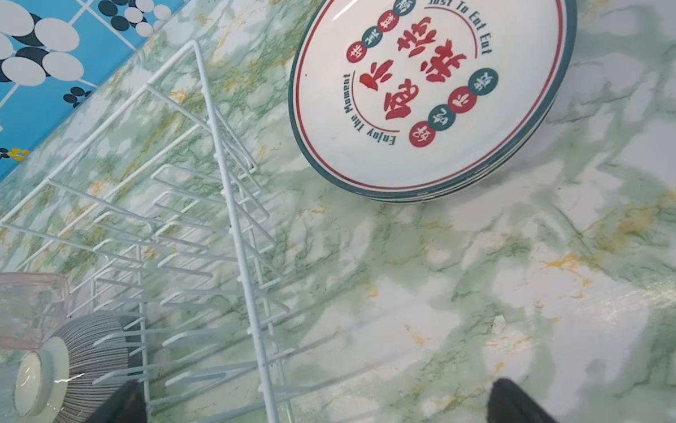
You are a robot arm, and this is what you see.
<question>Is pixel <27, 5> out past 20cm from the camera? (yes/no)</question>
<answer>Yes.</answer>
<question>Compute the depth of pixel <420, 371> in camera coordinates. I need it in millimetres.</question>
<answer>I'd say 257mm.</answer>
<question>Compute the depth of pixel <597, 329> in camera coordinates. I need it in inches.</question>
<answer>8.6in from the camera.</answer>
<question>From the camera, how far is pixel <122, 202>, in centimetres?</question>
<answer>Pixel <122, 202> sits about 46.7cm away.</answer>
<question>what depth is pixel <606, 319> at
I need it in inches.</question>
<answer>8.5in from the camera.</answer>
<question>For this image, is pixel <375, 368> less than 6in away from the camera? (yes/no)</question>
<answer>No.</answer>
